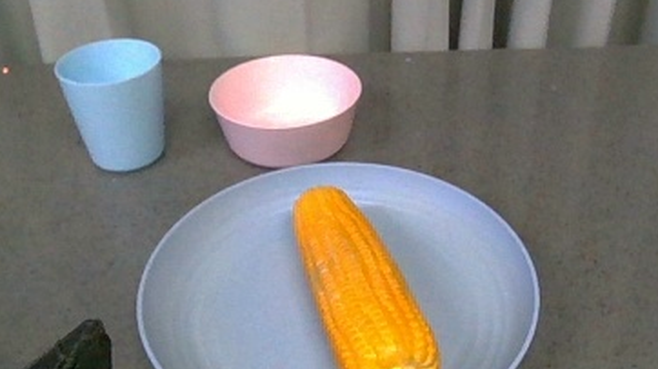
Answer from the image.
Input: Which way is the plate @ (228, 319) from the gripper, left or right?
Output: left
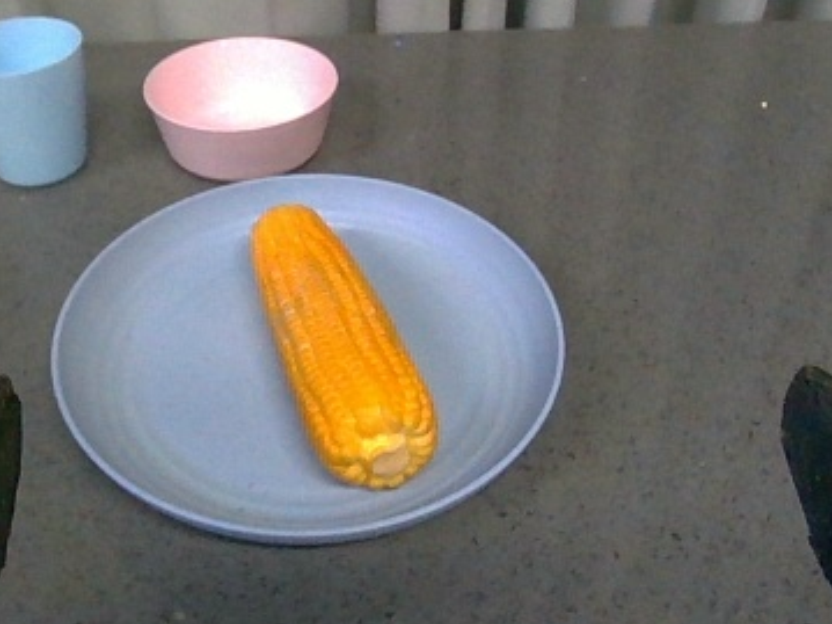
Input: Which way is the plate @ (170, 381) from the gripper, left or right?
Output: left
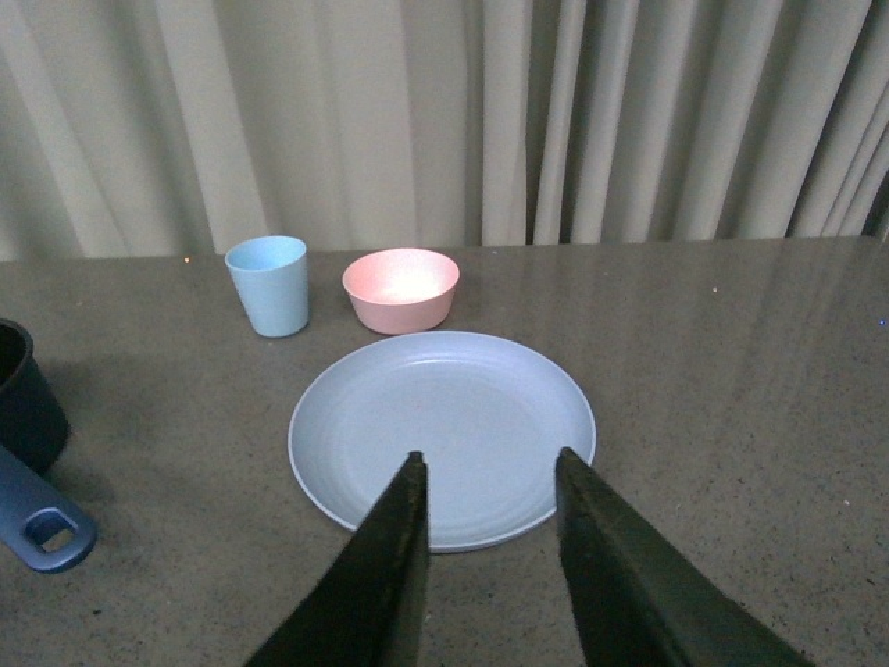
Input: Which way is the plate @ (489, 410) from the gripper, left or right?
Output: right
